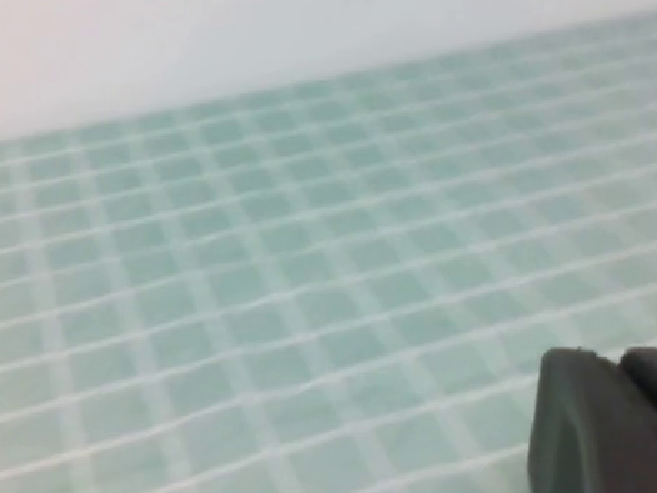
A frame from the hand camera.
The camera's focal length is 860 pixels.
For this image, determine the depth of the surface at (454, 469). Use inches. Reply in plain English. Maybe 17.4 inches.
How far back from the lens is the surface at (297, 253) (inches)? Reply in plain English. That's 23.2 inches.
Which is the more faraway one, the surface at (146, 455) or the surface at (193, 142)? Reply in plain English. The surface at (193, 142) is more distant.
